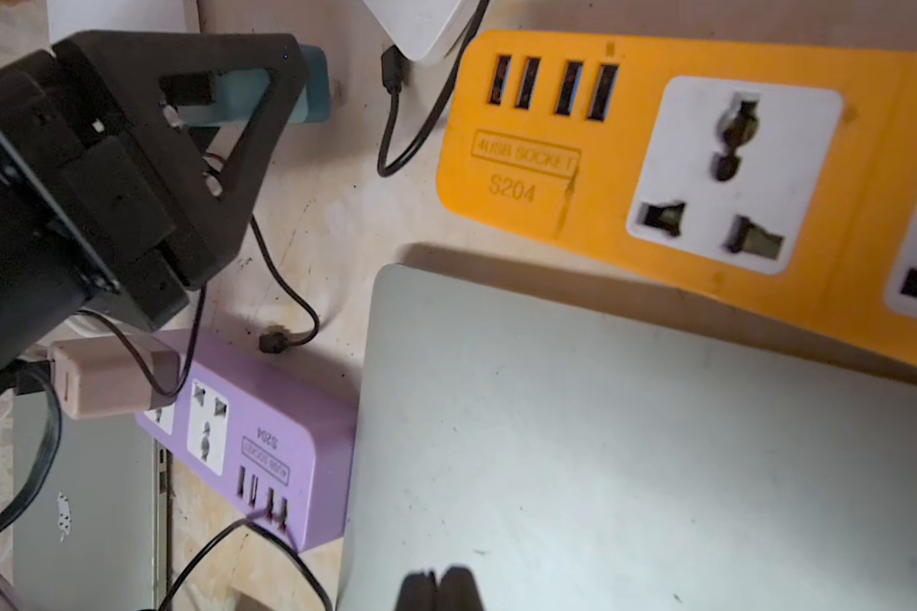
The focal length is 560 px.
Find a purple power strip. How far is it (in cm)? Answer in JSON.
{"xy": [267, 449], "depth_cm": 22.9}
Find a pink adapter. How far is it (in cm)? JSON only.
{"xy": [112, 377], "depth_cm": 25.1}
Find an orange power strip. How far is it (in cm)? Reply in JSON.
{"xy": [839, 190], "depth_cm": 10.7}
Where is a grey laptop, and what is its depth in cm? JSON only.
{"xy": [753, 546], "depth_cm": 13.1}
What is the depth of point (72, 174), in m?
0.132
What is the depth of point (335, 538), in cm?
23.0
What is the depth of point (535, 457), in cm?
16.9
